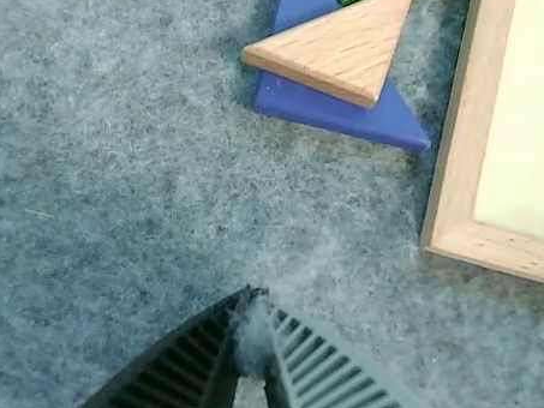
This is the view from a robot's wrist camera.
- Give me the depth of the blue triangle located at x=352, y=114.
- Its depth is about 13.8 cm.
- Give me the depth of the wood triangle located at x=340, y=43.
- Its depth is about 13.3 cm.
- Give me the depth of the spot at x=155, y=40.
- Its depth is about 14.8 cm.
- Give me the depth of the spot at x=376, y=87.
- Its depth is about 13.2 cm.
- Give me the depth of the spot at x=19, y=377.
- Its depth is about 13.1 cm.
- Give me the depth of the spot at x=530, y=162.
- Its depth is about 14.8 cm.
